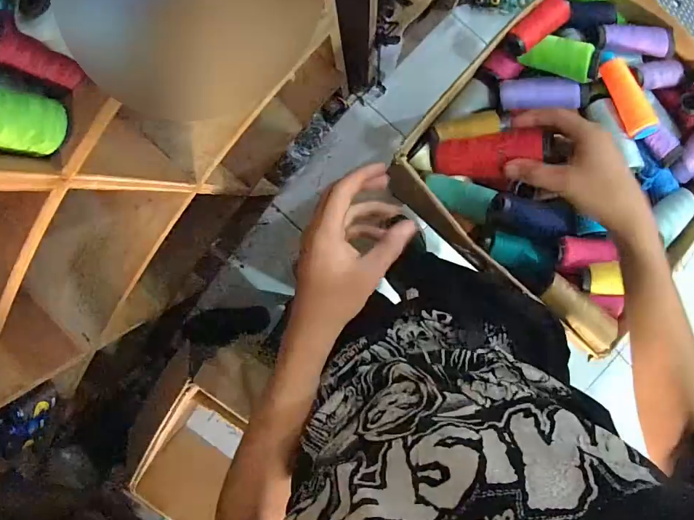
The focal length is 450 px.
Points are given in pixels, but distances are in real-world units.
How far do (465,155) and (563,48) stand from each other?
0.247 meters

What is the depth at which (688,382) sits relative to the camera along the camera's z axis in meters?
0.276

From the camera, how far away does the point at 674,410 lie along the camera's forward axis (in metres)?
0.285

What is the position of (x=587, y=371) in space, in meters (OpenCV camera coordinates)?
(0.298, 0.142, 0.488)

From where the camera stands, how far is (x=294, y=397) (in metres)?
0.346

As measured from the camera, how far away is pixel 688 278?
53.08 inches

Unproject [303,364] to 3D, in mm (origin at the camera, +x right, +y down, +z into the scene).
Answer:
(-35, 81, 343)

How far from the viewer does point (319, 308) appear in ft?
1.107

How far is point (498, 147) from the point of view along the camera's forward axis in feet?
1.181

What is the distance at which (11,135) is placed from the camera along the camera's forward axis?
0.775 feet

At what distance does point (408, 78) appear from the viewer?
120.1cm

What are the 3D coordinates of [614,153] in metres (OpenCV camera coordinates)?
(0.214, -0.087, 0.306)

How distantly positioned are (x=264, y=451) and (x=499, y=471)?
21.2 centimetres

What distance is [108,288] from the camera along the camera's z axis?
666 millimetres
